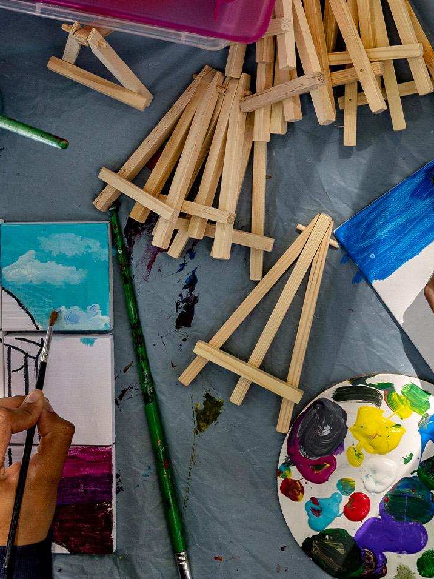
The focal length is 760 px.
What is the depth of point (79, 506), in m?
0.571
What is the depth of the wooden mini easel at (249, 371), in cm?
55.1
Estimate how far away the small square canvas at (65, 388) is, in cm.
56.5
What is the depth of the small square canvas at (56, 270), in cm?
56.3
